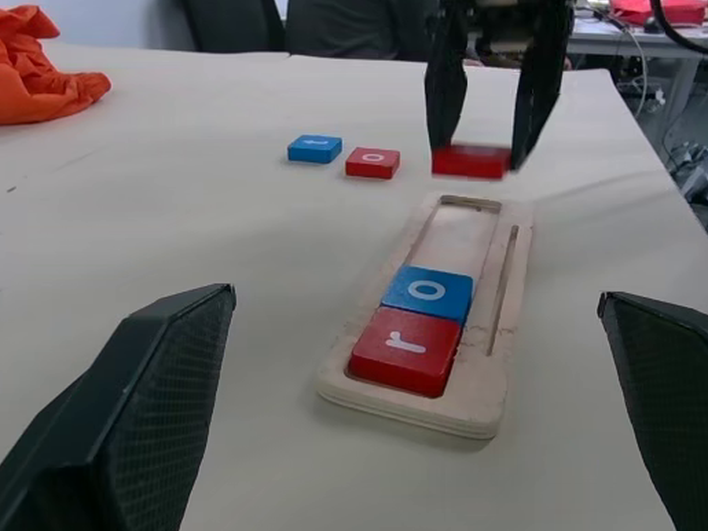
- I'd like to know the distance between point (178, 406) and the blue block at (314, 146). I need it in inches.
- 11.0 inches
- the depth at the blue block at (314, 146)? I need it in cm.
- 33.9 centimeters
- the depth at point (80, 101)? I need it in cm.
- 46.9 centimeters
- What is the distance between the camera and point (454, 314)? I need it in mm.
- 184 millimeters
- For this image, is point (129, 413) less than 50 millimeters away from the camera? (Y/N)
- N
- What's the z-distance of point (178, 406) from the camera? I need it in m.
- 0.074 meters
